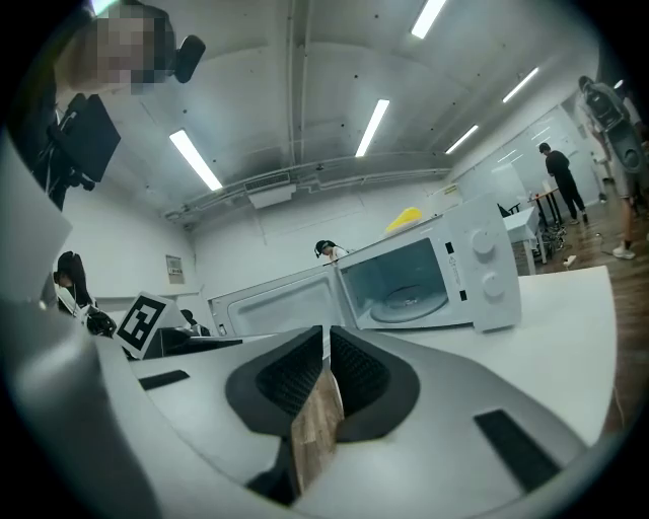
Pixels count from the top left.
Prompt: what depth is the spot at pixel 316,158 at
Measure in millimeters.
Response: Somewhere near 3252 millimeters.

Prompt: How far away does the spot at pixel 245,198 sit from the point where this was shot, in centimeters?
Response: 331.3 centimeters.

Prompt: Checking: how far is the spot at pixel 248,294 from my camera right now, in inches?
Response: It's 12.5 inches away.

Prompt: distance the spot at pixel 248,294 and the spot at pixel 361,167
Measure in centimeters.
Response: My estimate is 438.6 centimeters.

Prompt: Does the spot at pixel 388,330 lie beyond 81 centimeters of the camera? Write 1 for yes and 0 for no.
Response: 0

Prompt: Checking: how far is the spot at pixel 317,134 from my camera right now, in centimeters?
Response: Roughly 259.7 centimeters.

